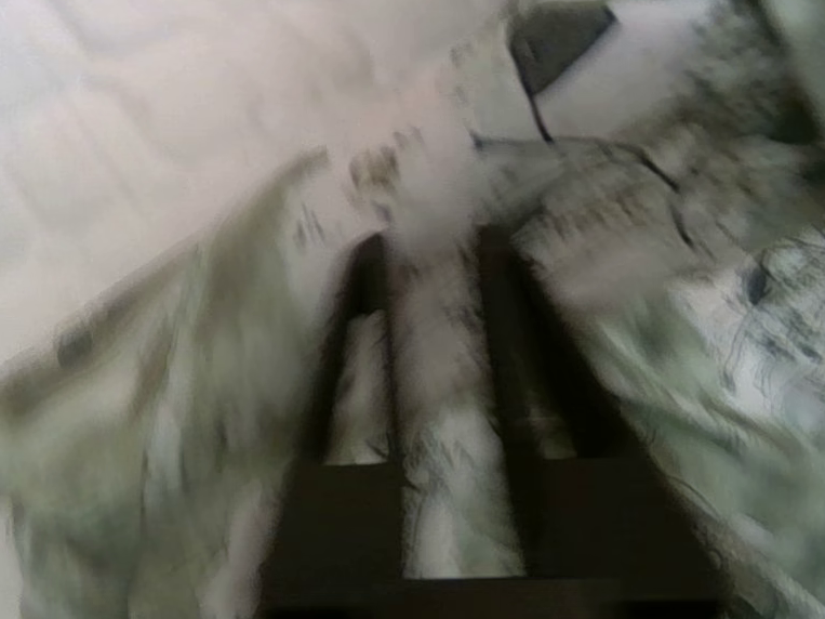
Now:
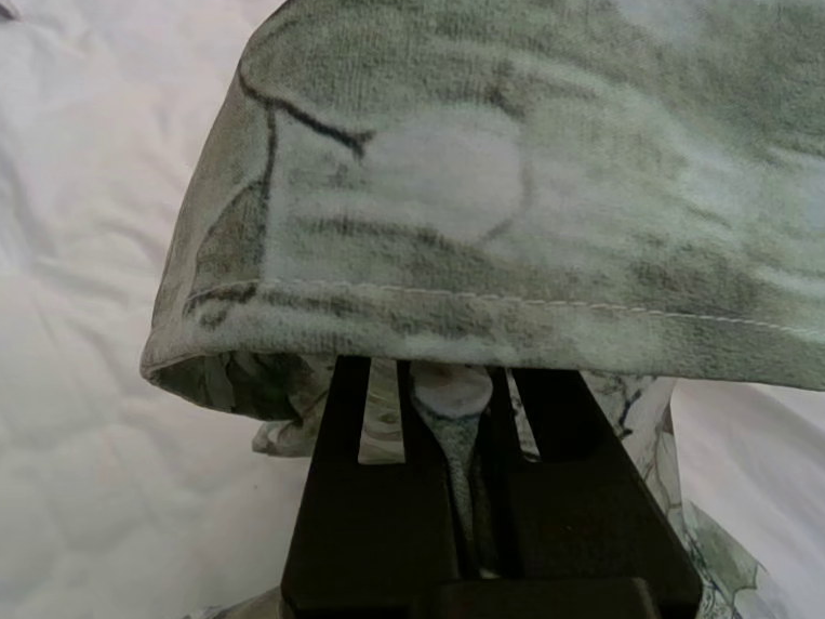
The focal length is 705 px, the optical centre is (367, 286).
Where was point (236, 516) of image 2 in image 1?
[226, 189]
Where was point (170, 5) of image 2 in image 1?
out of view
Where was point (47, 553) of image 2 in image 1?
[17, 231]
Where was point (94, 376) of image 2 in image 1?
[51, 33]
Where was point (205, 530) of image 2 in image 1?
[191, 205]
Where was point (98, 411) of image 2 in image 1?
[59, 74]
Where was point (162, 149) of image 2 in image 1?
out of view
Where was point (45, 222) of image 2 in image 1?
out of view
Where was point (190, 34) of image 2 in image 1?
out of view
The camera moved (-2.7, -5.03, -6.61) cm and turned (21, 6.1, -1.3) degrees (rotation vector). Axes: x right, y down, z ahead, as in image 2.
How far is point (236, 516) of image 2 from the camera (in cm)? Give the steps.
Same point in image 1: (226, 189)
Lens distortion: small
Without the rotation = (226, 189) rotated by (-21, -6.1, 1.3) degrees = (141, 448)
Parallax in x = 141 - 236 = -95 px
Pixels from centre = 141 - 367 = -226 px
Depth = (focal length * move right - pixels from centre * move ahead) / parallax = (705 * (-2.7) - (-226) * (-6.61)) / (-95) = (-1903.5 - 1493.86) / (-95) = -3397.36 / (-95) = 35.8 cm
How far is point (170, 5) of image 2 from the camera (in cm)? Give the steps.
Same point in image 1: out of view, so can't triangulate
Depth by eye: about 59.5 cm
